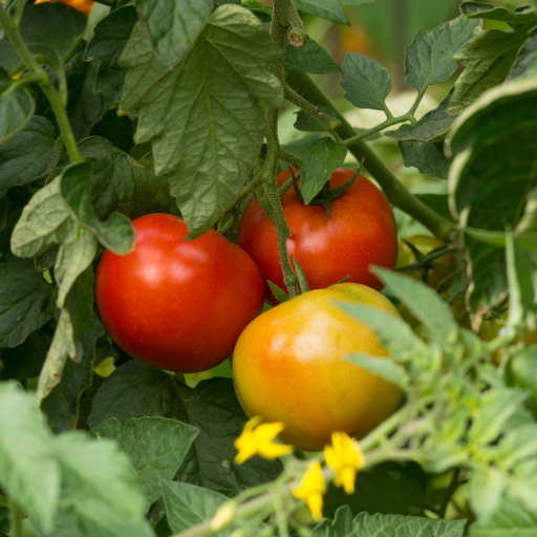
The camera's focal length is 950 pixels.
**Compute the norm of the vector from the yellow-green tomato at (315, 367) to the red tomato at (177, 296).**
About 6.9 cm.

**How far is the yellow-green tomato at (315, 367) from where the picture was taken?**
About 37.7 cm.

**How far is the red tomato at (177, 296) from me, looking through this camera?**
About 40.5 cm.

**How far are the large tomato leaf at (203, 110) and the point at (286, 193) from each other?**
About 8.2 cm.

